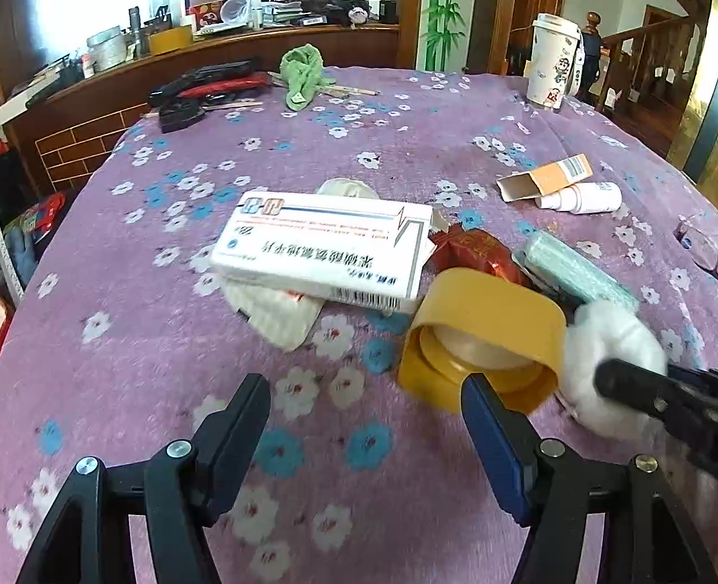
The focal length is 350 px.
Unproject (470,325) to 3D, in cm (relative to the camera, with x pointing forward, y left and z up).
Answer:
(11.5, -3.9, -1.1)

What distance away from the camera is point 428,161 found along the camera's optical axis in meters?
0.32

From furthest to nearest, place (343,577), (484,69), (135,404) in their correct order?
(484,69)
(135,404)
(343,577)

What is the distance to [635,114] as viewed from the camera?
81.26 inches

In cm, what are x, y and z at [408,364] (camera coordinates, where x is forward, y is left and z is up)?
(16.0, -2.3, -3.4)

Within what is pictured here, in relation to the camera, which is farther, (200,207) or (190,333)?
(200,207)

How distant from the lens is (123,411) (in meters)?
0.15

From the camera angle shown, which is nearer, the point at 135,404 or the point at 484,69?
the point at 135,404

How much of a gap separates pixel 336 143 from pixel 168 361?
0.27 meters

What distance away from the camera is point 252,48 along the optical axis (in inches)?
23.33

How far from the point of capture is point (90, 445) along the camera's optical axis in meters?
0.13

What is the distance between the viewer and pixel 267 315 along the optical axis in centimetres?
18.3

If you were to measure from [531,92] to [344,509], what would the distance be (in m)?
0.68

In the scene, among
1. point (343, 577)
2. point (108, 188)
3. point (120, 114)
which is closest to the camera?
point (343, 577)

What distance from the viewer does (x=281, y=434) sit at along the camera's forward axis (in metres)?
0.15

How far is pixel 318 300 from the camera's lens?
0.599ft

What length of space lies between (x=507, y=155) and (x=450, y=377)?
0.968 feet

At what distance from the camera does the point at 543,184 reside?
9.56 inches

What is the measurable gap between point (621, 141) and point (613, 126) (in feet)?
0.31

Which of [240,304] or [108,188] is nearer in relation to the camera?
[240,304]

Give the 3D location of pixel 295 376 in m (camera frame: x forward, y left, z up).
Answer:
(0.169, 0.032, -0.043)

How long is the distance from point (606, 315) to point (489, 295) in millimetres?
74

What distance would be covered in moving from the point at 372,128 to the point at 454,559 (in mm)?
402
